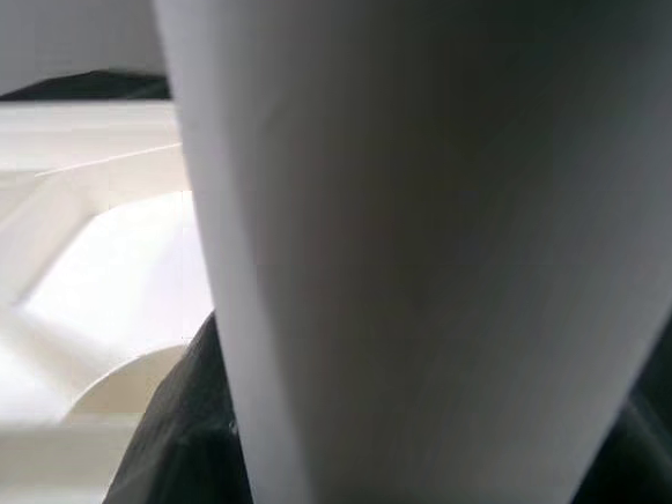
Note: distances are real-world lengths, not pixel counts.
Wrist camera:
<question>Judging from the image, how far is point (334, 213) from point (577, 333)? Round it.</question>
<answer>About 3 centimetres.</answer>
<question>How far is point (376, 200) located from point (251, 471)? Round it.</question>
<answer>About 4 centimetres.</answer>
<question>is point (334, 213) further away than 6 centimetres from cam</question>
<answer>No.</answer>
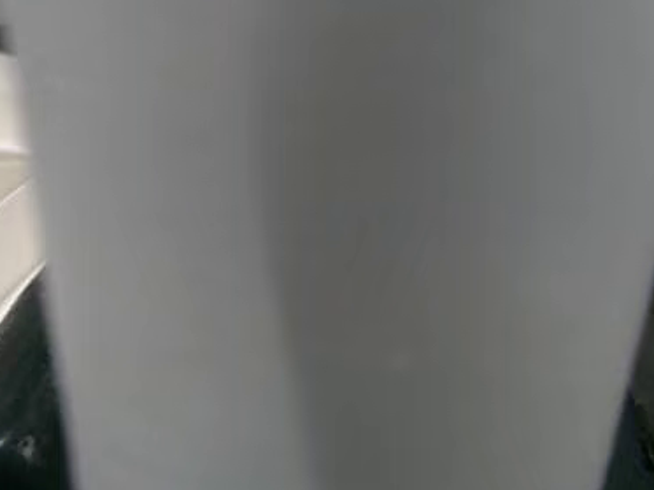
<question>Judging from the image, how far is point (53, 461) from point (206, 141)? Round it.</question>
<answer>About 3 centimetres.</answer>
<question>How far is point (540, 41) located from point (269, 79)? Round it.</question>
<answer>About 2 centimetres.</answer>
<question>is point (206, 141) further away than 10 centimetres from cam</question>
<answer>No.</answer>
